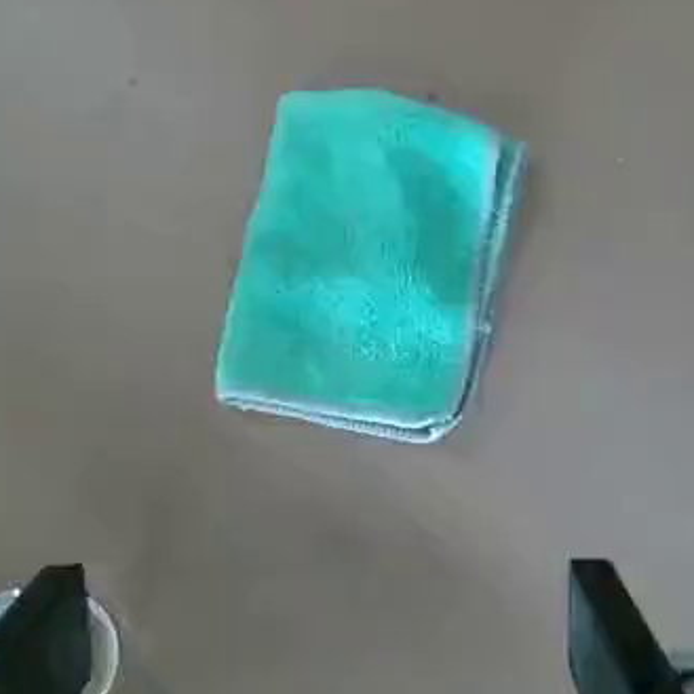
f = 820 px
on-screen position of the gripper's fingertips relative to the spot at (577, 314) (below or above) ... below
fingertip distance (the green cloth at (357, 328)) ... 0.20m
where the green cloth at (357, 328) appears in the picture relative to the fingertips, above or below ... above
